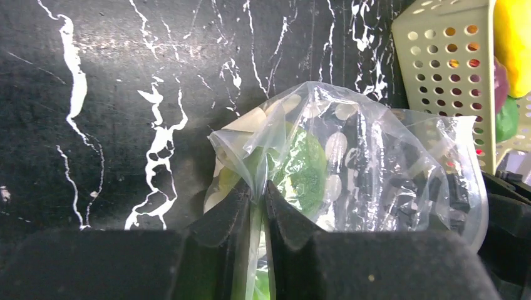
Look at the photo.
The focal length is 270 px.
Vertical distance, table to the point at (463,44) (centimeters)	6
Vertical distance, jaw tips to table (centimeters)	5
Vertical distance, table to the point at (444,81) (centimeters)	5
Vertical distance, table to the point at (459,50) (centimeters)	6
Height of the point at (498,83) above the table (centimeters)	7
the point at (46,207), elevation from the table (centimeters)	0
